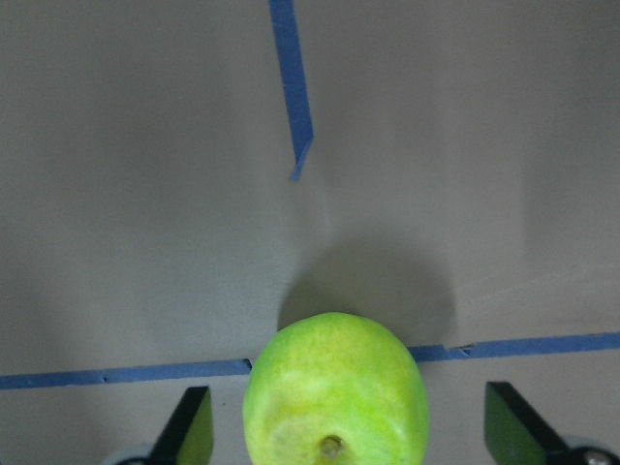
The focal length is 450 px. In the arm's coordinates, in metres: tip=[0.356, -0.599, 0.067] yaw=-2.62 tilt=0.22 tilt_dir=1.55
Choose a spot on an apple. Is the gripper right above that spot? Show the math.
Apple: pixel (336, 393)
Where the gripper would land: (347, 360)
Error right in the image ≈ -0.004 m
Error up in the image ≈ -0.011 m
Image right, in the arm's axes = (cos(yaw), sin(yaw)) = (cos(-2.62), sin(-2.62)) = (-0.867, -0.498)
Image up, in the arm's axes = (-sin(yaw), cos(yaw)) = (0.498, -0.867)
Move = error right × image right + error up × image up = -0.004 × (-0.867, -0.498) + (-0.011) × (0.498, -0.867) = (-0.002, 0.012) m
New position = tip + move = (0.356, -0.599) + (-0.002, 0.012) = (0.354, -0.587) m
Distance to move = √((-0.002)² + 0.012²) = 0.012 m
Lined up (within 0.02 m)? 0.012 < 0.02, so yes
